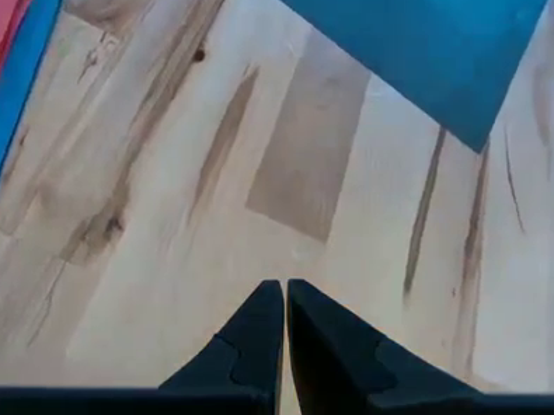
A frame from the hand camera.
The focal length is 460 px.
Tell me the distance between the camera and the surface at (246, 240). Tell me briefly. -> I'd estimate 0.208 m.
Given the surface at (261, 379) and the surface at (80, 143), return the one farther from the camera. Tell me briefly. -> That would be the surface at (80, 143).
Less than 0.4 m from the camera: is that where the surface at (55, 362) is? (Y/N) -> Y.
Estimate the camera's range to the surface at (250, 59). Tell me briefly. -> The surface at (250, 59) sits about 0.253 m away.
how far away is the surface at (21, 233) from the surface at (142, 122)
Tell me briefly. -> Around 0.075 m, point to point.
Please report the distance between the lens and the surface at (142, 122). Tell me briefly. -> Roughly 0.211 m from the viewpoint.
